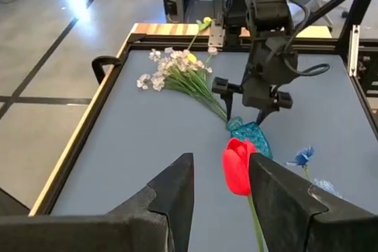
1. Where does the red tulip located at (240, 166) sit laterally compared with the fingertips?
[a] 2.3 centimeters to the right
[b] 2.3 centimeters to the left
a
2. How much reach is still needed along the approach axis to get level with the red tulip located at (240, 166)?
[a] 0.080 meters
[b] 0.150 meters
a
